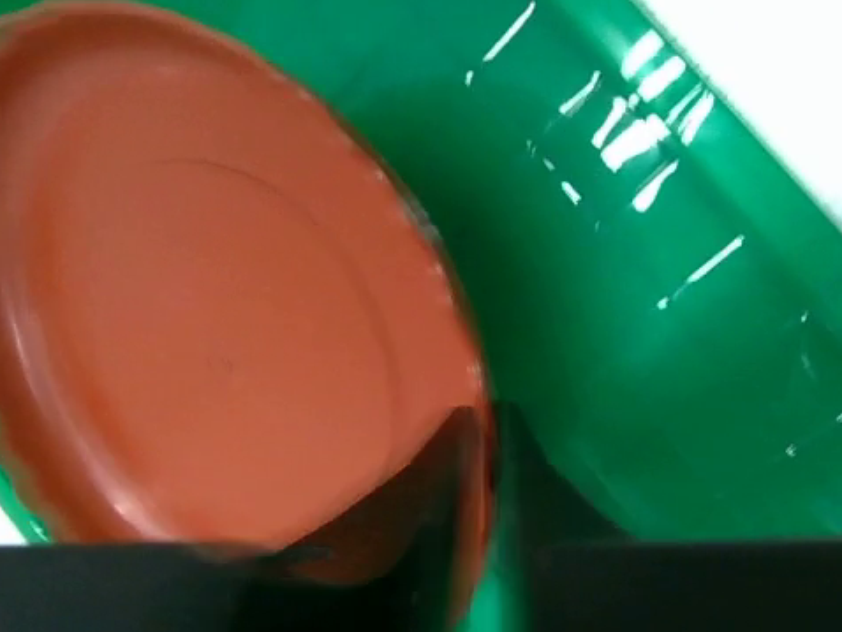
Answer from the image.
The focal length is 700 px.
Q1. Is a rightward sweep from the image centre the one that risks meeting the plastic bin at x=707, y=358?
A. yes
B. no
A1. A

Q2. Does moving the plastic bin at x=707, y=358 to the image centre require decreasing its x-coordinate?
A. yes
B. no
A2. A

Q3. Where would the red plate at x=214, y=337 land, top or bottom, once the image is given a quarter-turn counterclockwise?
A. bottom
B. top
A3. A

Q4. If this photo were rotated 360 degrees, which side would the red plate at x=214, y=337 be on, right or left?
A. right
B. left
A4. B

